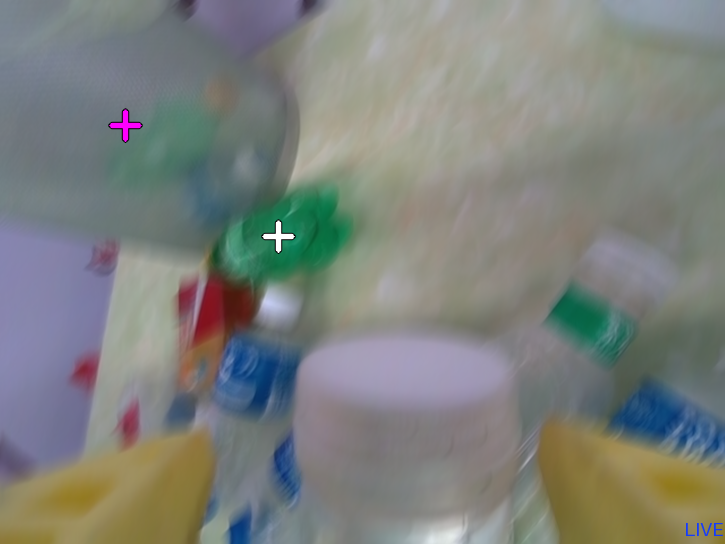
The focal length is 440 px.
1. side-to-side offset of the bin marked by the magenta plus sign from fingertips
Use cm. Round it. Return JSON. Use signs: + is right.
{"right_cm": -17}
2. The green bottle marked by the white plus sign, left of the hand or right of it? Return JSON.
{"answer": "left"}
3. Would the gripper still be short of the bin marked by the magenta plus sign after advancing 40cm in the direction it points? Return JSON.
{"answer": false}
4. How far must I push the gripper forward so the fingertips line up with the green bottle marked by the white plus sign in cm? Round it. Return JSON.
{"answer_cm": 24}
